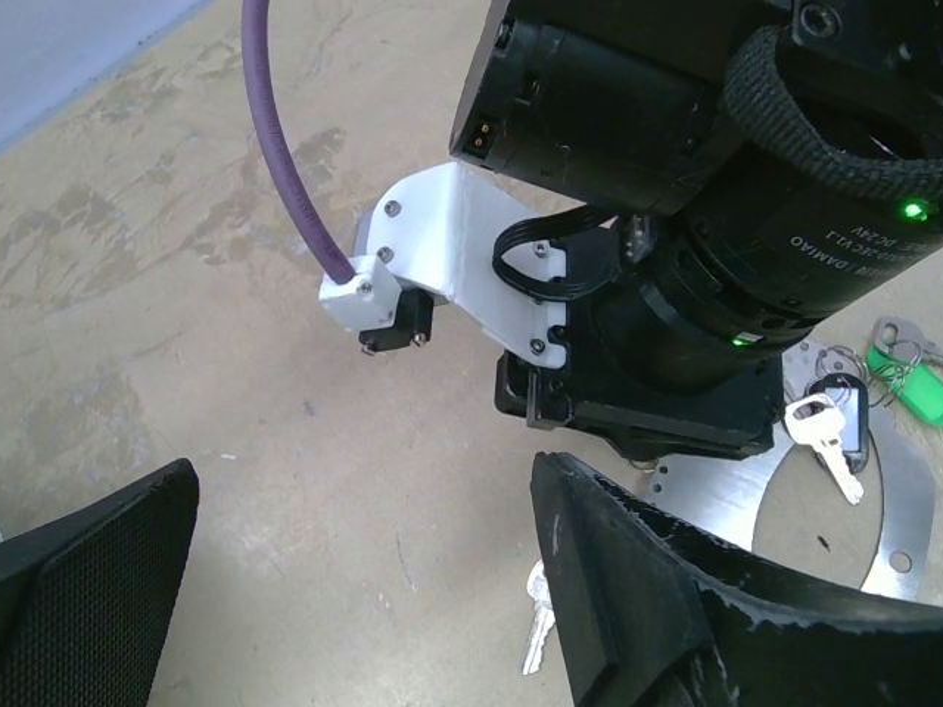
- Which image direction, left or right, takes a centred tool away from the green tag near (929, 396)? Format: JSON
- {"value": "left"}
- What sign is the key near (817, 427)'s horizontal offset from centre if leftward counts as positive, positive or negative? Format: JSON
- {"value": "negative"}
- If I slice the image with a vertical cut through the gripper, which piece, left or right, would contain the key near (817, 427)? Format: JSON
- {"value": "right"}
